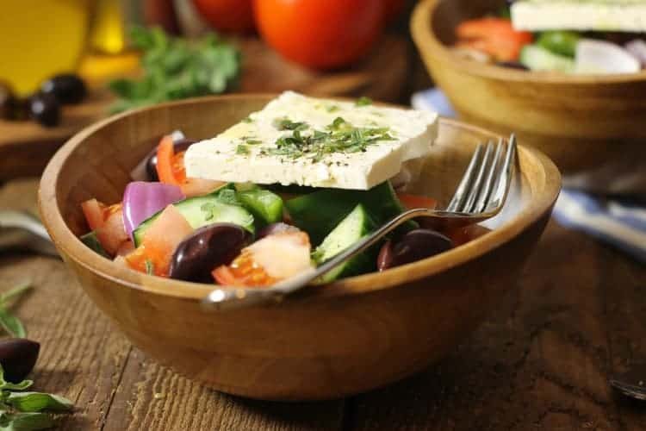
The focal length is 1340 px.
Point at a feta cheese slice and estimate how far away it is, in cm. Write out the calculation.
Pixel: (319, 157)
Endpoints: (184, 157), (436, 134)
Apparent span = √((436 - 184)² + (157 - 134)²) = 253 px
True span ≈ 9.1 cm
Distance from the camera = focal length · true span / apparent span = 1340 · 9.1 / 253 = 48.2 cm
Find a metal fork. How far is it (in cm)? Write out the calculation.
Pixel: (460, 212)
Endpoints: (207, 308), (514, 163)
Apparent span = √((514 - 207)² + (308 - 163)²) = 340 px
True span ≈ 12.6 cm
Distance from the camera = focal length · true span / apparent span = 1340 · 12.6 / 340 = 49.7 cm
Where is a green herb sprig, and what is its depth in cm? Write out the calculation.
Pixel: (177, 68)
Endpoints: (108, 85), (239, 56)
Apparent span = √((239 - 108)² + (85 - 56)²) = 134 px
True span ≈ 7.3 cm
Distance from the camera = focal length · true span / apparent span = 1340 · 7.3 / 134 = 73.0 cm
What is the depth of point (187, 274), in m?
0.435
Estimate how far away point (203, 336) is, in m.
0.422
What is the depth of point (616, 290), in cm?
56.3
